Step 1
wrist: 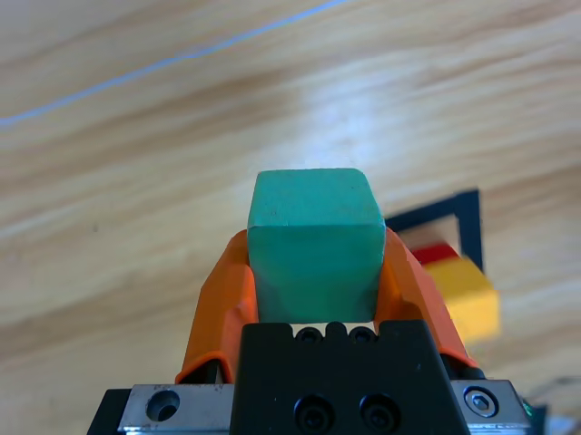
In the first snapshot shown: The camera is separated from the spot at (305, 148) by 25.0 cm.
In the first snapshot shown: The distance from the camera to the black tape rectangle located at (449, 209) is 28.0 cm.
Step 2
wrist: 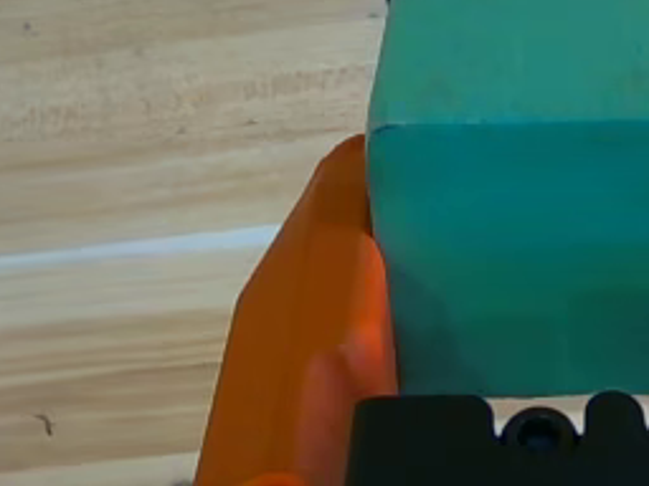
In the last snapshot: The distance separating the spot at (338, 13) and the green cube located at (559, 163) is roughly 14.3 cm.
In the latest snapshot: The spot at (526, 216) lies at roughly 11.1 cm from the camera.
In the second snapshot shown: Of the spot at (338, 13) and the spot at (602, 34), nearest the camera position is the spot at (602, 34).
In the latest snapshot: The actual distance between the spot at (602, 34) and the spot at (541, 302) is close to 3.3 cm.
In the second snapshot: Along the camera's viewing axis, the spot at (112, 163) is 27.7 cm out.
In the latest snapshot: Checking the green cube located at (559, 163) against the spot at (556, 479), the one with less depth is the spot at (556, 479).
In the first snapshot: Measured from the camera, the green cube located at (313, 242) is 10.9 cm away.
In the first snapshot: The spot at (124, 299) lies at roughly 29.7 cm from the camera.
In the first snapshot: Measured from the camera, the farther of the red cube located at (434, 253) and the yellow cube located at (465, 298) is the red cube.
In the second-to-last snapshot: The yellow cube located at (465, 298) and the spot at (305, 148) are 14.3 cm apart.
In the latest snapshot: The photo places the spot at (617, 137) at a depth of 10.4 cm.
